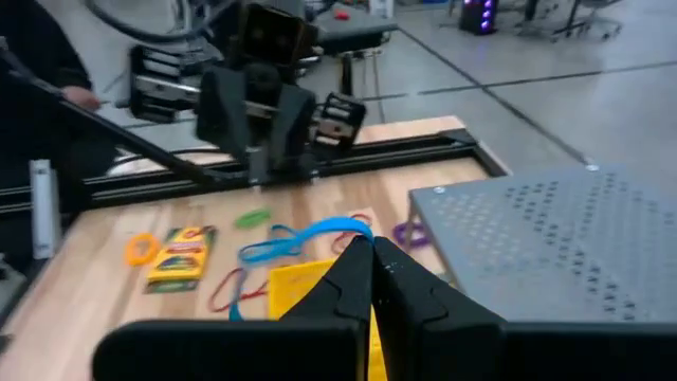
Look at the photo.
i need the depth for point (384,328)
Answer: 8.6cm, roughly.
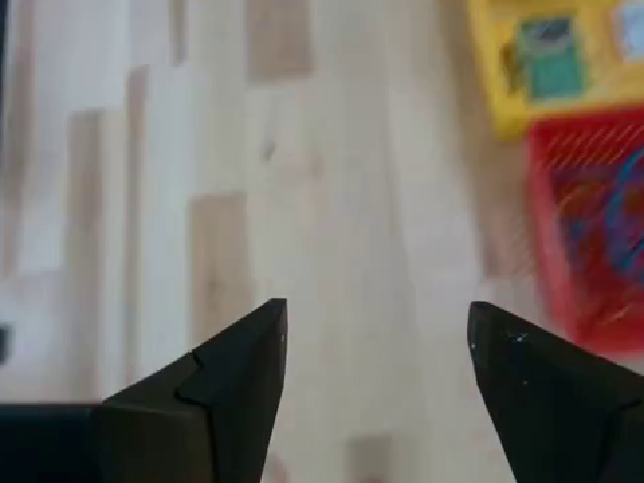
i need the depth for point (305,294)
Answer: 26.1cm, roughly.
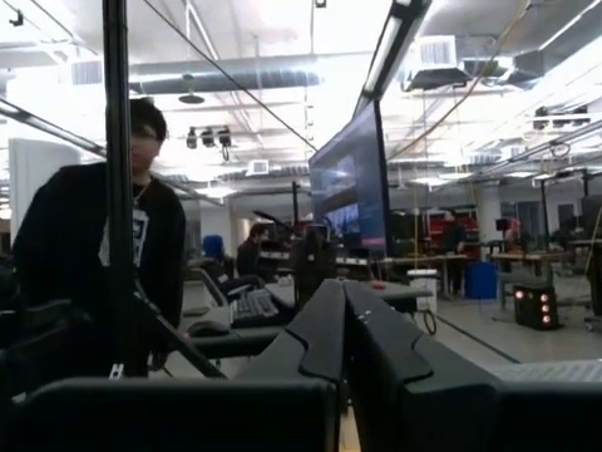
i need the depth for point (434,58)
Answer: 358.1cm, roughly.
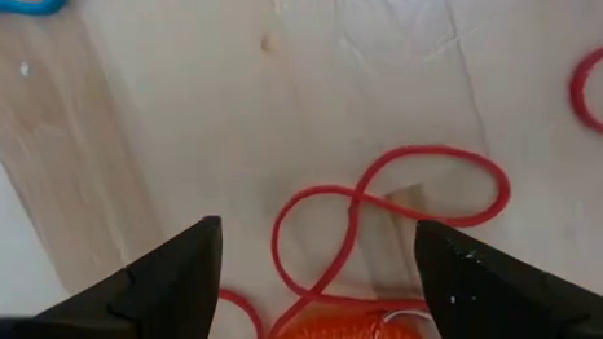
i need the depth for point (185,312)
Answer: 7.7cm, roughly.
